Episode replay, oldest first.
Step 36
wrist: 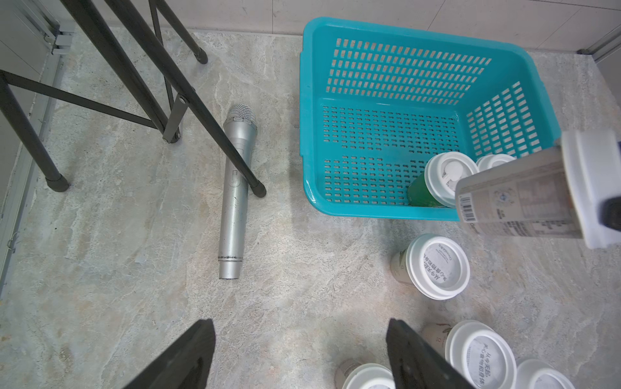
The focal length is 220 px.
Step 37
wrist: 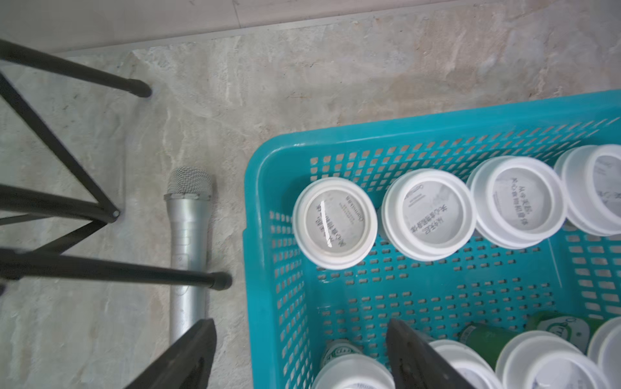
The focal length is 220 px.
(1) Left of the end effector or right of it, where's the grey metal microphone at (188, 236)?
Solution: Left.
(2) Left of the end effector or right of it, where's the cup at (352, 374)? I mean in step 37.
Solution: Right.
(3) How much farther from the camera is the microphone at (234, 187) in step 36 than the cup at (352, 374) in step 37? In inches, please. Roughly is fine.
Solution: 5 inches.
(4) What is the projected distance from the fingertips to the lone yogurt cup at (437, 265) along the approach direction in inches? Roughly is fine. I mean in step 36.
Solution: 5 inches.
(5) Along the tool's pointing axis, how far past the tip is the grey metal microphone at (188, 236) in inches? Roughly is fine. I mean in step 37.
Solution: 5 inches.
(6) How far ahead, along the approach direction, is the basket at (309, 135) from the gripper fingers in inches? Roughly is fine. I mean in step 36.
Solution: 7 inches.
